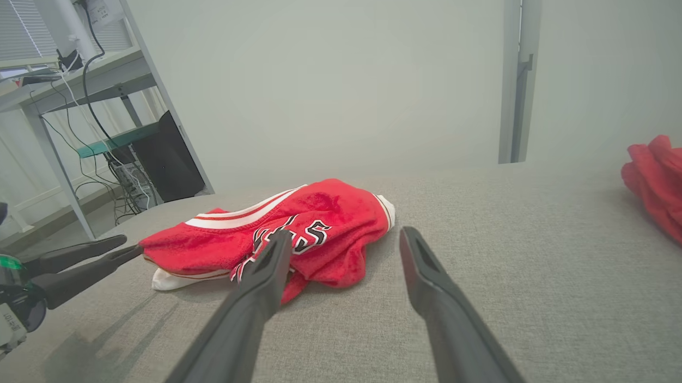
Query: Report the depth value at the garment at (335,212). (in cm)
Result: 27.0 centimetres
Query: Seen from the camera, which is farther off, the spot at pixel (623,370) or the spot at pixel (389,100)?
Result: the spot at pixel (389,100)
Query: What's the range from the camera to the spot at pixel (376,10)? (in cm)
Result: 64.3 centimetres
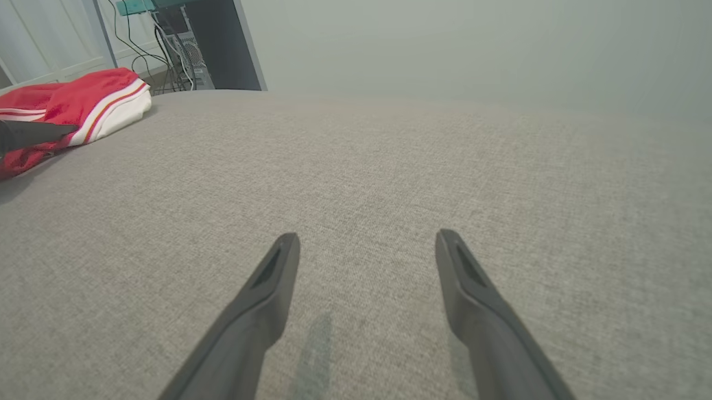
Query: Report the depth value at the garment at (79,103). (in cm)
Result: 34.9 centimetres
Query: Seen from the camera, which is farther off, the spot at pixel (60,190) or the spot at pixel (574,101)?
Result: the spot at pixel (574,101)
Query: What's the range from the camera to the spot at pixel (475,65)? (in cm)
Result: 55.0 centimetres
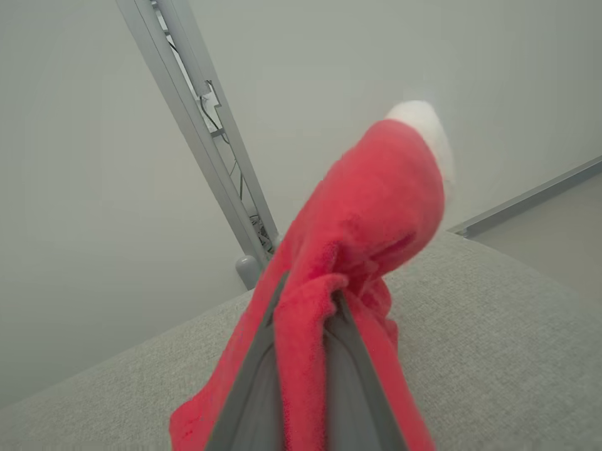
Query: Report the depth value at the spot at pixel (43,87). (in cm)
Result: 35.4 centimetres
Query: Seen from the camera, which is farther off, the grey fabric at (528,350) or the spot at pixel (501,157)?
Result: the spot at pixel (501,157)
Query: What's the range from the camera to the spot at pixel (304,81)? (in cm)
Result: 45.5 centimetres
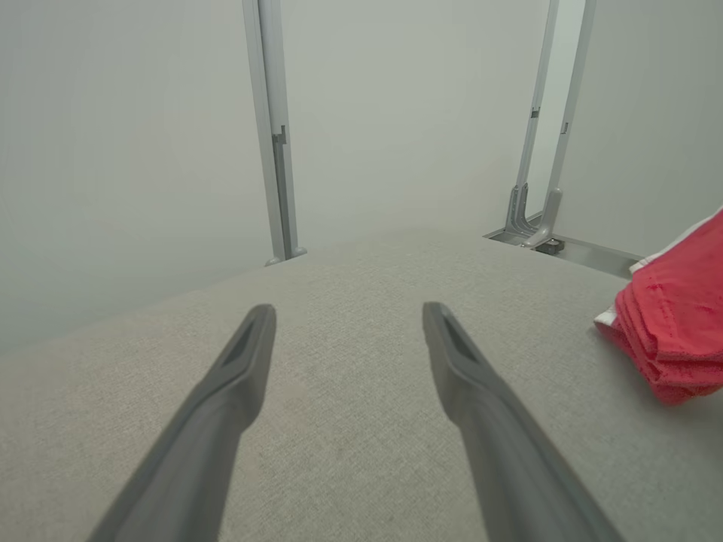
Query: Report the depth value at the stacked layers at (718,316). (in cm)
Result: 24.1 centimetres
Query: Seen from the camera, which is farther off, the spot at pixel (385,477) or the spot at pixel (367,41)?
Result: the spot at pixel (367,41)
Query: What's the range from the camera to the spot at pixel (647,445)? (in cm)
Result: 22.5 centimetres
